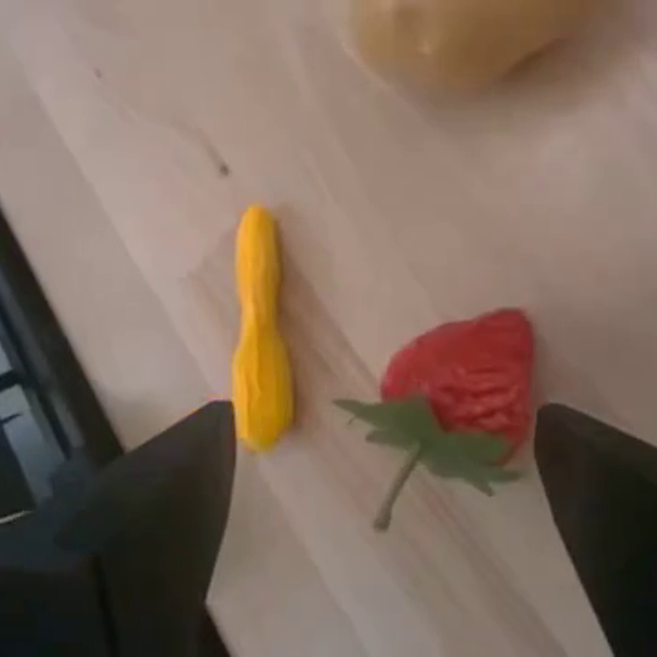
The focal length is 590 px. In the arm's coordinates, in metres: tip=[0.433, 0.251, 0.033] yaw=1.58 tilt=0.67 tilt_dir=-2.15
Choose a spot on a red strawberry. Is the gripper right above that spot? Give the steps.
Red strawberry: at (464, 387)
Where the gripper would land: (440, 410)
Offset right in the picture ≈ 0.005 m
Offset up in the picture ≈ 0.005 m
Picture right, in the arm's axes = (cos(yaw), sin(yaw)) = (cos(1.58), sin(1.58)) = (-0.009, 1.000)
Picture up, in the arm's axes = (-sin(yaw), cos(yaw)) = (-1.000, -0.009)
Move = offset right · picture right + offset up · picture up = 0.005 · (-0.009, 1.000) + 0.005 · (-1.000, -0.009) = (-0.005, 0.005) m
New position = tip + move = (0.433, 0.251) + (-0.005, 0.005) = (0.428, 0.256) m
Distance to move = √((-0.005)² + 0.005²) = 0.007 m
Lined up (within 0.02 m)? 0.007 < 0.02, so yes
